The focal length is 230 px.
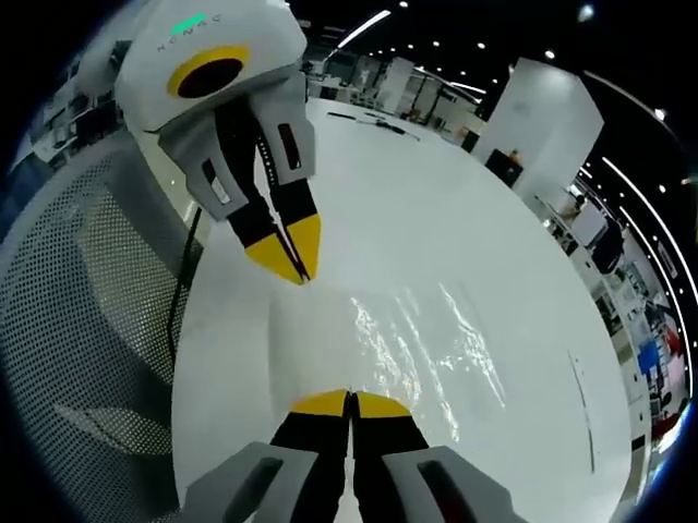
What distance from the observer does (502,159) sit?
1.641 meters

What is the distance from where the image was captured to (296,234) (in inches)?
5.23

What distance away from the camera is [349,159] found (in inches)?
17.70

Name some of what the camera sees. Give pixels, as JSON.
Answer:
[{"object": "clear plastic zip bag", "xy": [425, 338]}, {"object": "thin dark strip", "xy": [585, 408]}]

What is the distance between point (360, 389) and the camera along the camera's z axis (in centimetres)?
16.7

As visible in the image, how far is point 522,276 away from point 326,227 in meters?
0.397

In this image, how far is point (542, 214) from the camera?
63.03 inches

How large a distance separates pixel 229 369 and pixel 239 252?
0.400 feet

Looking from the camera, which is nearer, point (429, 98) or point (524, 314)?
point (524, 314)

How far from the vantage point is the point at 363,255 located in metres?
0.266

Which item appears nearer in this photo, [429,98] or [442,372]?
[442,372]

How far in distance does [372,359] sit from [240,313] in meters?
0.119

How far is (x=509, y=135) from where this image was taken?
1531 millimetres

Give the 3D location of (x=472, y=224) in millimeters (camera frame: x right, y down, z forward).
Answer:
(258, -106, 429)

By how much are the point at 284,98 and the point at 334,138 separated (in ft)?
1.693

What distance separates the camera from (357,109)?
101.0 centimetres

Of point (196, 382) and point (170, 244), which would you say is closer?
point (196, 382)

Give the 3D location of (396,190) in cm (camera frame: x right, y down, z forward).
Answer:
(8.7, -16.2, 41.2)
